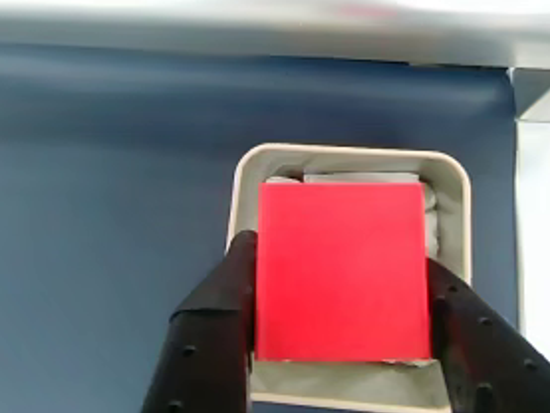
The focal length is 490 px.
Looking at this photo, what's the depth of the red cube at pixel 338,275? 11.8 centimetres
The tan box at pixel 350,390 to the silver table rail at pixel 197,0, how far? 13.3 centimetres
What is the distance between the camera and the silver table rail at pixel 197,0? 15.5 centimetres
